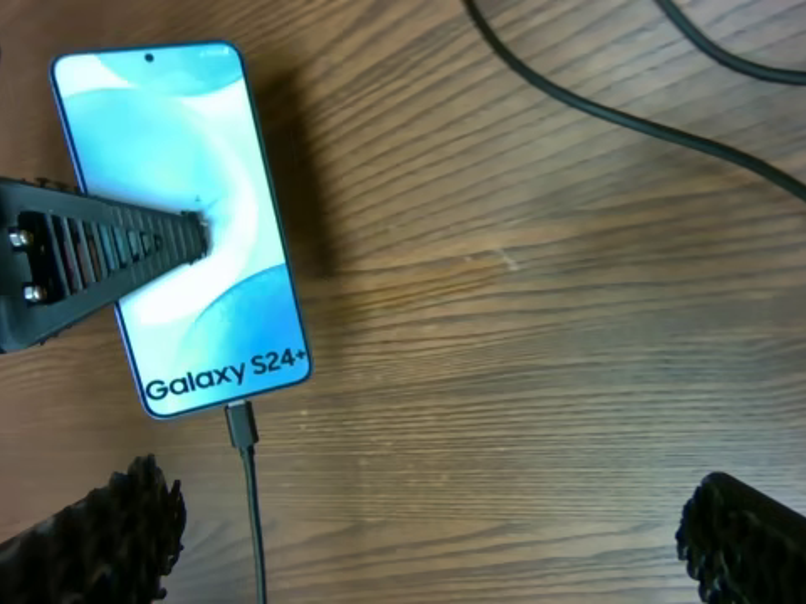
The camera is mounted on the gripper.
- wrist-cam fingertip alignment to the phone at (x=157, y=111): left 12.1 centimetres, up 4.9 centimetres
- gripper advance to level with the phone: 16.6 centimetres
